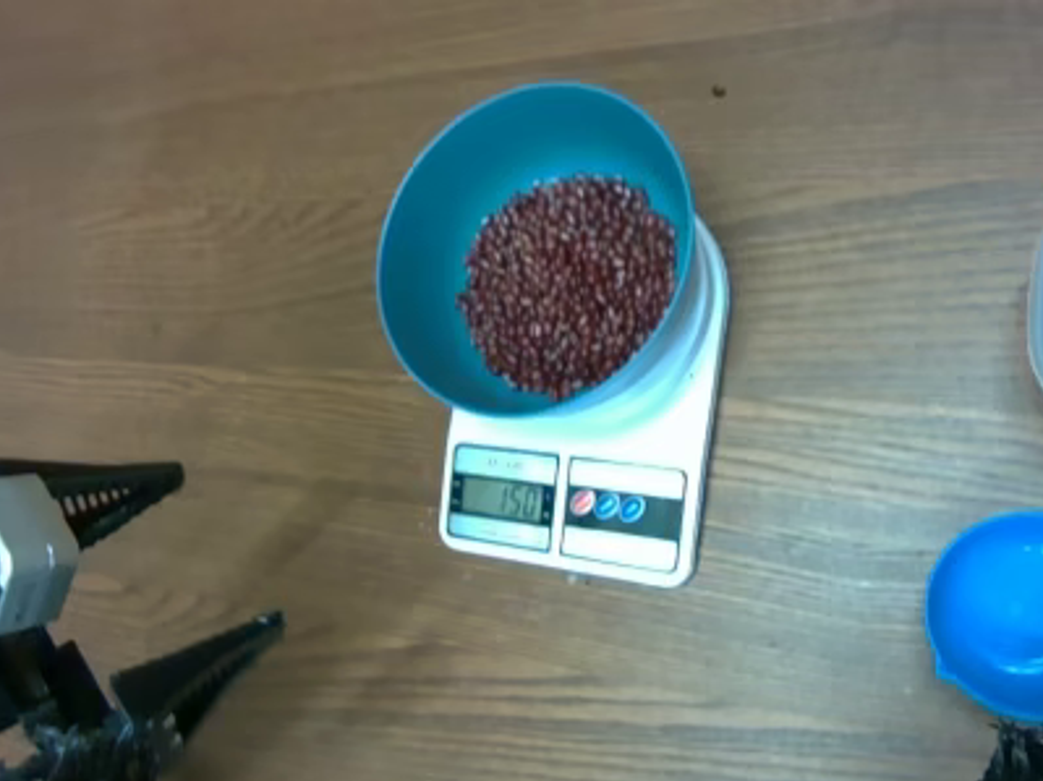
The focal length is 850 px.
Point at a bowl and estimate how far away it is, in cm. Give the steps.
Location: (547, 131)
Edges: (535, 84), (535, 416)
Size in the image = 416 - 84 = 332 px
Real size ≈ 16.5 cm
Depth = focal length · real size / size in the image = 850 · 16.5 / 332 = 42.2 cm
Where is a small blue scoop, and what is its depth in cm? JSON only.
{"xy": [1041, 602], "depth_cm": 36.1}
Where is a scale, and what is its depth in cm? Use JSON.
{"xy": [571, 487], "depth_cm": 47.0}
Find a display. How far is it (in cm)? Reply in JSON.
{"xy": [495, 497], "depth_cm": 48.9}
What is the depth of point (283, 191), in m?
0.607
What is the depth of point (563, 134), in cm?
44.1
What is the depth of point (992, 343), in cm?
41.8
